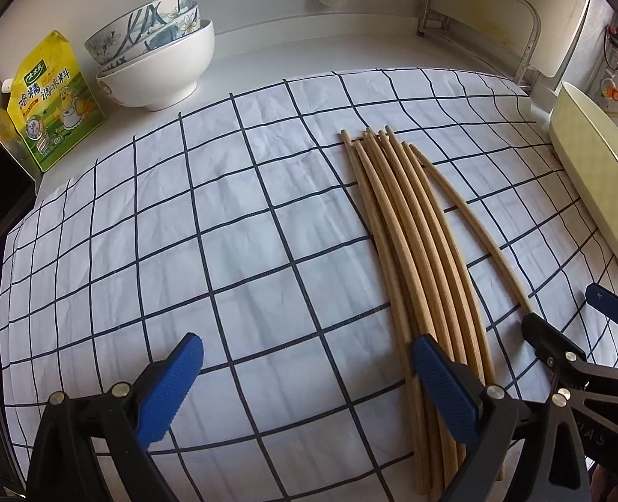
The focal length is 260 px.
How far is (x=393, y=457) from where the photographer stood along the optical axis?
0.086 m

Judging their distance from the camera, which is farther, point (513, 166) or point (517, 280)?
point (513, 166)

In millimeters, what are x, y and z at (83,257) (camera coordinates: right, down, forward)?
(-159, 3, 134)

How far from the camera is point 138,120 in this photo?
208mm

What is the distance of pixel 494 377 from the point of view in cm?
9.6

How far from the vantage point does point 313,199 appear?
0.480 ft

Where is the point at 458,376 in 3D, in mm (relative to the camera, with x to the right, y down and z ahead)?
(51, 42, 71)

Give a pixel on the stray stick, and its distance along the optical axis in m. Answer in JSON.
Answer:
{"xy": [476, 228], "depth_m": 0.136}

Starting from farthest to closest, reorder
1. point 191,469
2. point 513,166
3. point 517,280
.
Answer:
1. point 513,166
2. point 517,280
3. point 191,469

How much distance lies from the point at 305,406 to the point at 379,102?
0.709ft

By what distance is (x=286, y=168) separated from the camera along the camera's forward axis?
0.157 m

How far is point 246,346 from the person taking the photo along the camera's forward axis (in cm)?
11.2

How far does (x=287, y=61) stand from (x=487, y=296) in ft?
0.970

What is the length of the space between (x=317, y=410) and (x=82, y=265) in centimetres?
17.6

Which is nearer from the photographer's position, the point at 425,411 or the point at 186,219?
the point at 425,411

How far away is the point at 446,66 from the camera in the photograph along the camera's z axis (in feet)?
0.824

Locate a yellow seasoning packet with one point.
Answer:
(52, 99)

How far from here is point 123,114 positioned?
0.220 meters
